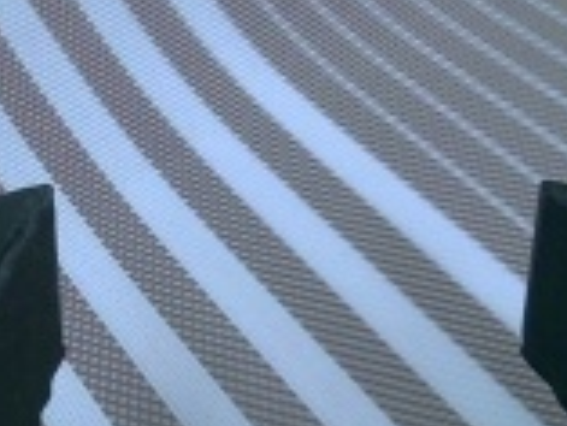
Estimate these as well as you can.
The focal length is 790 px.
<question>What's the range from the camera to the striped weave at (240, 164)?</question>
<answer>201 mm</answer>
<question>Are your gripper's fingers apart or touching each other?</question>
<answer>Apart</answer>
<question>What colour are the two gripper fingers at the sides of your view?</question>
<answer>Black or very dark</answer>
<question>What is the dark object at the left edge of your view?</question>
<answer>It looks like one of your gripper's fingers.</answer>
